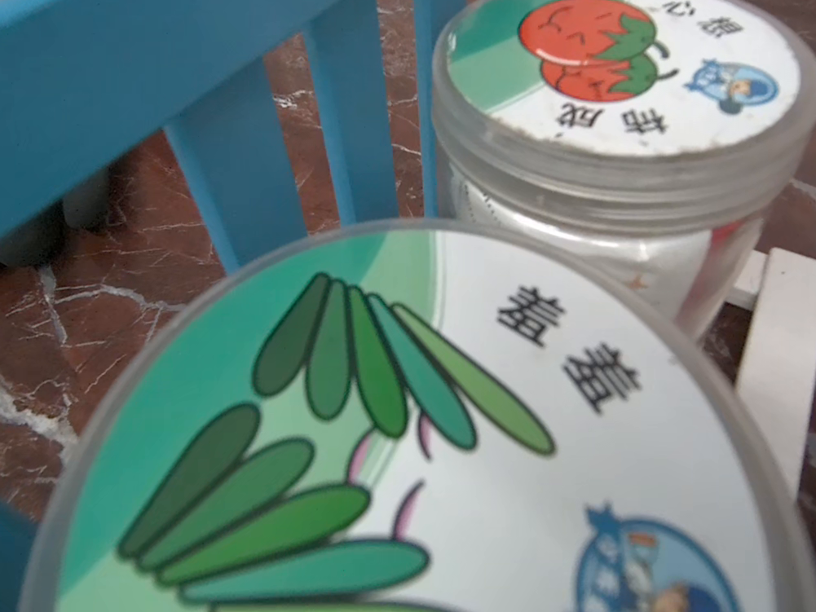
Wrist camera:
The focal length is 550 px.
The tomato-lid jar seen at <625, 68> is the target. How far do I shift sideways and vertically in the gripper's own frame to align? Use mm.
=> Right by 45 millimetres / up by 67 millimetres
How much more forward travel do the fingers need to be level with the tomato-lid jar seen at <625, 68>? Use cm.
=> 6.2 centimetres
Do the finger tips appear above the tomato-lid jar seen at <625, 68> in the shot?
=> No
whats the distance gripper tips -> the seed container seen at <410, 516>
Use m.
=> 0.042 metres
